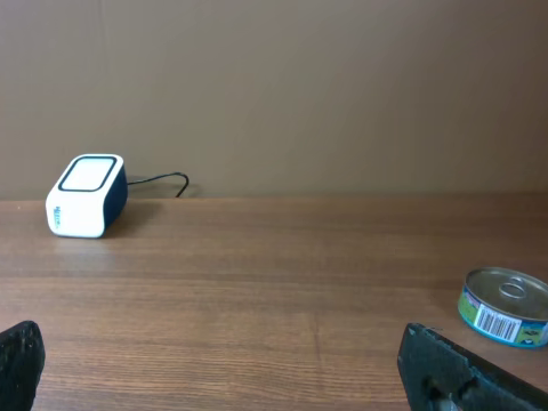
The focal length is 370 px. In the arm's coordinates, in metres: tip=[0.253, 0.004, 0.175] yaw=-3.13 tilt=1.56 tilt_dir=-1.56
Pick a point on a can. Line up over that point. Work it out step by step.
Can: at (510, 307)
Going straight down, the gripper lands: below the image
Gap right in the image ≈ 0.250 m
Gap up in the image ≈ 0.187 m
Image right, in the arm's axes = (cos(yaw), sin(yaw)) = (cos(-3.13), sin(-3.13)) = (-1.000, -0.012)
Image up, in the arm's axes = (-sin(yaw), cos(yaw)) = (0.012, -1.000)
Move = gap right * image right + gap up * image up = 0.250 * (-1.000, -0.012) + 0.187 * (0.012, -1.000) = (-0.248, -0.190) m
Target = tip + move = (0.253, 0.004) + (-0.248, -0.190) = (0.005, -0.186) m
Length of the move = sqrt((-0.248)^2 + (-0.190)^2) = 0.312 m
Already lined up (within 0.02 m)? 0.312 >= 0.02, so no
